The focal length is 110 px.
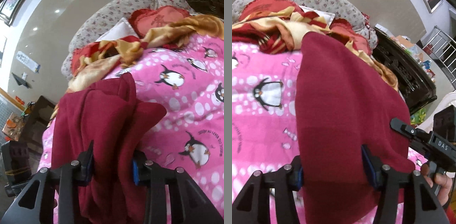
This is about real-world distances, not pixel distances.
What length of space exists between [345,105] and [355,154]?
0.145 feet

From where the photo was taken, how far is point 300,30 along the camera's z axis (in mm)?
180

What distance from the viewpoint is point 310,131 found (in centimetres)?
8.2

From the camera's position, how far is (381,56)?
1.078 metres

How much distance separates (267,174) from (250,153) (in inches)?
3.19

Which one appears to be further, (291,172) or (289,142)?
(289,142)

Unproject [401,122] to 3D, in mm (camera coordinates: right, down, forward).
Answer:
(94, 15, 160)

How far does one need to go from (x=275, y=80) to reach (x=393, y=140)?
0.214 meters

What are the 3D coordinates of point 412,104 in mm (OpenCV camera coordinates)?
(657, -76, 886)

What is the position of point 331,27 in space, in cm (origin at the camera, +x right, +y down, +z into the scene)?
(-7.3, -61.1, 59.6)

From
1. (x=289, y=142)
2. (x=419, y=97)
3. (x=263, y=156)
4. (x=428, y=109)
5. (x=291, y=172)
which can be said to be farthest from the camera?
(x=428, y=109)

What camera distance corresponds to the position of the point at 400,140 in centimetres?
16.2

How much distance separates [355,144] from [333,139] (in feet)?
0.068

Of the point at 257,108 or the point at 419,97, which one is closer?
the point at 257,108

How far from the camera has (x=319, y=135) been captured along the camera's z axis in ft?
0.269

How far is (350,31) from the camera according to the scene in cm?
68.0

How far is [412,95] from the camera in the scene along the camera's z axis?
0.872 metres

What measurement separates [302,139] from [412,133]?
0.508ft

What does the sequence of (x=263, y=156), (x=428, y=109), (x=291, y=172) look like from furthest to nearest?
(x=428, y=109), (x=263, y=156), (x=291, y=172)

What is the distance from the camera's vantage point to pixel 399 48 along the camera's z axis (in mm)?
882

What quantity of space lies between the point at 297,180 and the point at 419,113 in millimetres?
1819

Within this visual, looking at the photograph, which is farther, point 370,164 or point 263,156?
point 263,156

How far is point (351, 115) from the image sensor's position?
0.098m
